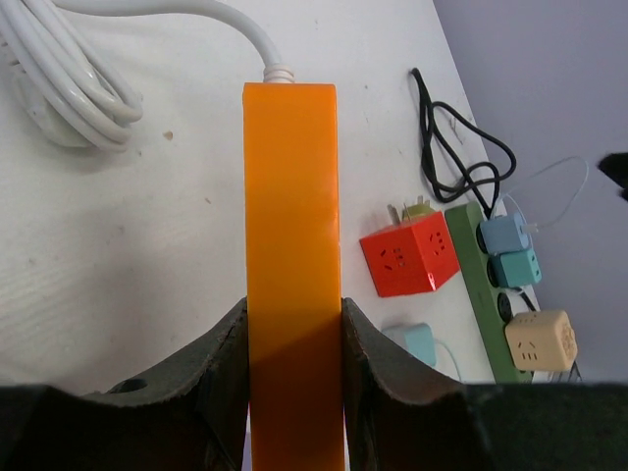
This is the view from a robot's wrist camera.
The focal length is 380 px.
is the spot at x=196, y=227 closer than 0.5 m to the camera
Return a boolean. True
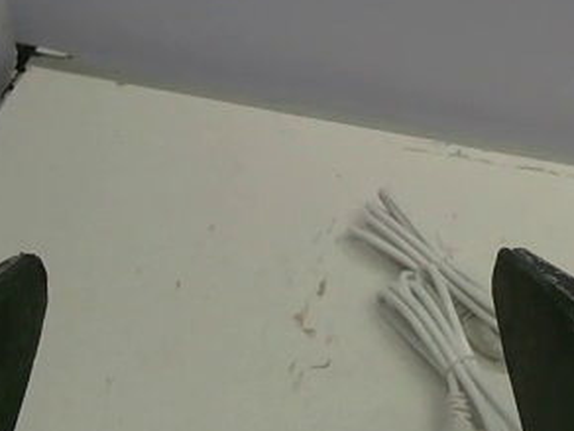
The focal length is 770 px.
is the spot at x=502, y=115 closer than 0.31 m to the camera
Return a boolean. False
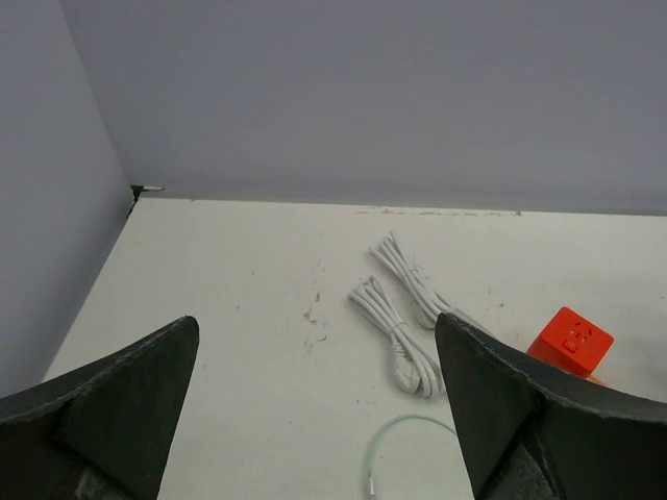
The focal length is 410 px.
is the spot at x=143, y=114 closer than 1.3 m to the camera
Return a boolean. True
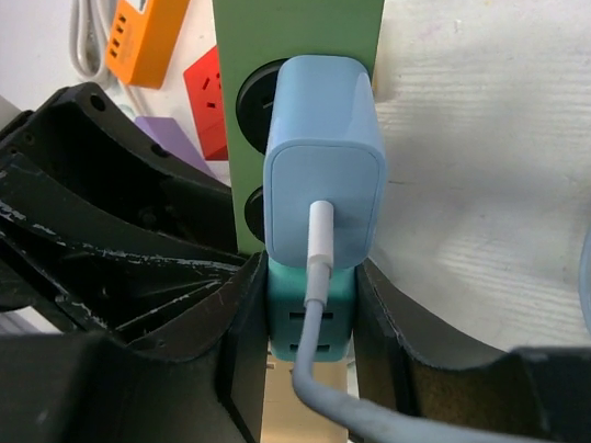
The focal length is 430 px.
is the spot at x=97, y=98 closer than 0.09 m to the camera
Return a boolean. False
